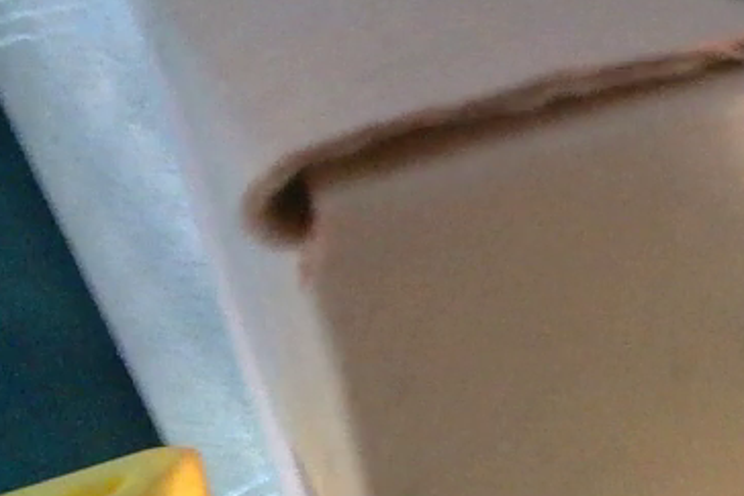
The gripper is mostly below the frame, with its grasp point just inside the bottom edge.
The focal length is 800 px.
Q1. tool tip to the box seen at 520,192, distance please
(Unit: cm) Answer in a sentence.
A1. The separation between the fingertips and the box seen at 520,192 measures 5.0 centimeters.

